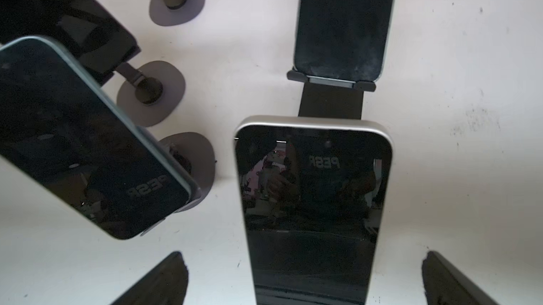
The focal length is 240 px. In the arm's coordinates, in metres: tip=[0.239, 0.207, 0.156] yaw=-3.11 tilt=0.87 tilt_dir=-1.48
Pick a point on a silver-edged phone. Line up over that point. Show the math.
Silver-edged phone: pixel (312, 216)
Going straight down, the gripper lands at: (308, 255)
Error right in the image ≈ 0.004 m
Error up in the image ≈ 0.018 m
Image right, in the arm's axes = (cos(yaw), sin(yaw)) = (cos(-3.11), sin(-3.11)) = (-1.000, -0.032)
Image up, in the arm's axes = (-sin(yaw), cos(yaw)) = (0.032, -1.000)
Move = error right × image right + error up × image up = 0.004 × (-1.000, -0.032) + 0.018 × (0.032, -1.000) = (-0.003, -0.018) m
Goal = tip + move = (0.239, 0.207) + (-0.003, -0.018) = (0.236, 0.189) m
Distance to move = √((-0.003)² + (-0.018)²) = 0.018 m
Lined up before the move (within 0.02 m)? 0.018 < 0.02, so yes
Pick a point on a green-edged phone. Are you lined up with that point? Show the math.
Green-edged phone: pixel (65, 142)
Going straight down, the gripper lands at: (308, 255)
Error right in the image ≈ -0.166 m
Error up in the image ≈ 0.066 m
Image right, in the arm's axes = (cos(yaw), sin(yaw)) = (cos(-3.11), sin(-3.11)) = (-1.000, -0.032)
Image up, in the arm's axes = (-sin(yaw), cos(yaw)) = (0.032, -1.000)
Move = error right × image right + error up × image up = -0.166 × (-1.000, -0.032) + 0.066 × (0.032, -1.000) = (0.168, -0.061) m
Goal = tip + move = (0.239, 0.207) + (0.168, -0.061) = (0.407, 0.146) m
Distance to move = √(0.168² + (-0.061)²) = 0.179 m
Lined up (within 0.02 m)? 0.179 ≥ 0.02, so no
